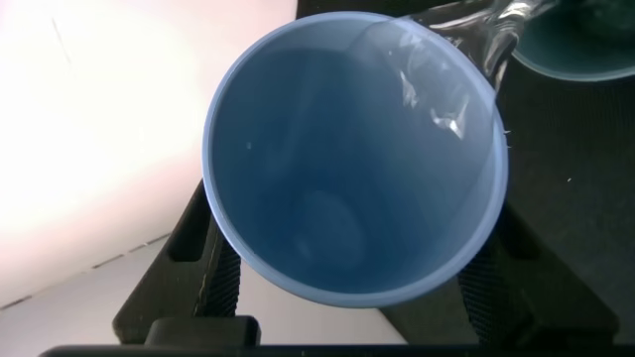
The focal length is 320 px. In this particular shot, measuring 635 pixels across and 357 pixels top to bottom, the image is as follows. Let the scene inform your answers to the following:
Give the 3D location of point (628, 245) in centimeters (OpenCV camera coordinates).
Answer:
(20.8, 4.5, 20.9)

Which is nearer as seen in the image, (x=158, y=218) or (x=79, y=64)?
(x=79, y=64)

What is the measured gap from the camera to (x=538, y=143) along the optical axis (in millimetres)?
233

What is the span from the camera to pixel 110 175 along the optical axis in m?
0.408

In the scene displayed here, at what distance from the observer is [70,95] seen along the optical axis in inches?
13.01

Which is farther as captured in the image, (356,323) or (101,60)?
(356,323)

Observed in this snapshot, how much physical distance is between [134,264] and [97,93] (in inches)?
11.02

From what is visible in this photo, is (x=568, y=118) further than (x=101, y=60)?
No

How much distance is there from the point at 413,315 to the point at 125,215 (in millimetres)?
418

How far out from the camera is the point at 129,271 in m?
0.492

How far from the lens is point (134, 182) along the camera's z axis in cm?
42.9

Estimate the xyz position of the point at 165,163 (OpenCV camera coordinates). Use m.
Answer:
(-0.198, -0.019, 0.432)

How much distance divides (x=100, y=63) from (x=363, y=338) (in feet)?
1.528

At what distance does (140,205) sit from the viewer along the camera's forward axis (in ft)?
1.506

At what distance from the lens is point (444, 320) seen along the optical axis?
36.3 cm

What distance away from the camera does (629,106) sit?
190 millimetres

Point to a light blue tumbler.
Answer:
(353, 158)

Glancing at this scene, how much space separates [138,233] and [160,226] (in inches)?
1.26
